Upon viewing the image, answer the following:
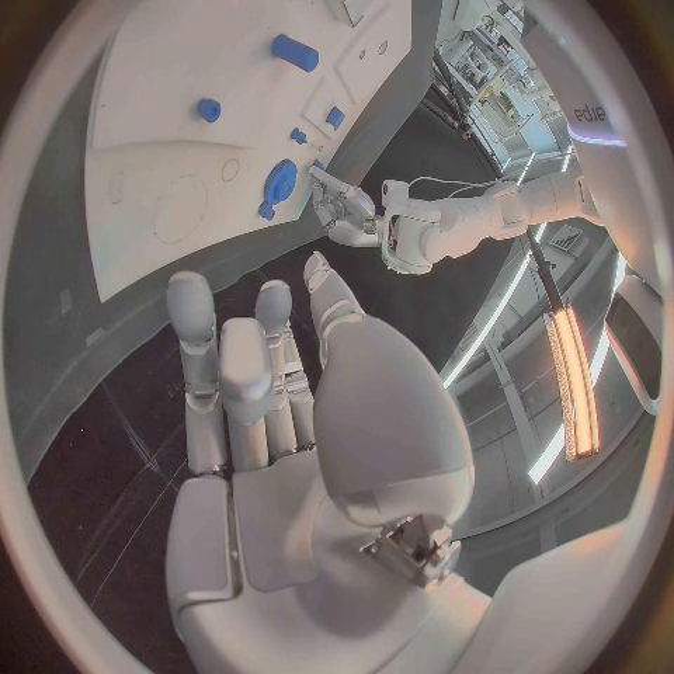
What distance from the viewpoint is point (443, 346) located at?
46.03 inches

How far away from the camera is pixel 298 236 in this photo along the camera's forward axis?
0.518 meters

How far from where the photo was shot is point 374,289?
113.9 centimetres

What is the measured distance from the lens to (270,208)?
260mm

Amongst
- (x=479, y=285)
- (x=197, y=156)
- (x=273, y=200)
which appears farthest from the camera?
(x=479, y=285)

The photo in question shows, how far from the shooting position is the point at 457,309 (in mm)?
1075

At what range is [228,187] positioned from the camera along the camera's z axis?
17.1 cm

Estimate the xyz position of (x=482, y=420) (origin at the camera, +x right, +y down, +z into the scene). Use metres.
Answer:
(1.798, 0.796, 1.732)

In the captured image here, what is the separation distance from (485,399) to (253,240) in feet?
8.778

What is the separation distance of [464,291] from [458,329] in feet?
0.691

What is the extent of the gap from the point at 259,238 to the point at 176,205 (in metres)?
0.212

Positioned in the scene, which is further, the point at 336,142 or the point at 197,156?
the point at 336,142

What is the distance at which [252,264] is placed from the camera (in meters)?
0.376

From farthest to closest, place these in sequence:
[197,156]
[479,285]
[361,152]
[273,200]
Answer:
[479,285] > [361,152] > [273,200] > [197,156]

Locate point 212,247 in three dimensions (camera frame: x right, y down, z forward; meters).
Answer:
(-0.167, -0.101, 0.226)

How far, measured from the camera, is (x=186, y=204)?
13.4 centimetres

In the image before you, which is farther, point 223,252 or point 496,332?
point 496,332

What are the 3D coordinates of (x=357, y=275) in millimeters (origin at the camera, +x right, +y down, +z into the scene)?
(163, -300, 1129)

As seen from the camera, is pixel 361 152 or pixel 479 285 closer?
pixel 361 152

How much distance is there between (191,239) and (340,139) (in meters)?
0.312

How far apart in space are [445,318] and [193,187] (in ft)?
4.326

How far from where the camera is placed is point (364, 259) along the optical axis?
1090 mm

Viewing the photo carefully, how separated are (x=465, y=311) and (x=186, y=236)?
1.392 meters
